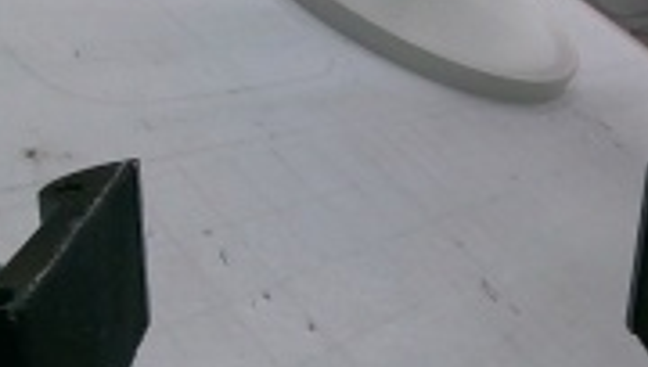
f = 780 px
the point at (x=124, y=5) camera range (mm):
297
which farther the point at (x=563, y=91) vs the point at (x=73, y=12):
point at (x=563, y=91)
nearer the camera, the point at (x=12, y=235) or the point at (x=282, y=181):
point at (x=12, y=235)
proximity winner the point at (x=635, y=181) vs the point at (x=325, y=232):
point at (x=325, y=232)
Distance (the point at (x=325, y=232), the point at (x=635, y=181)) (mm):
205
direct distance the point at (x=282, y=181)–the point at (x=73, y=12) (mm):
100
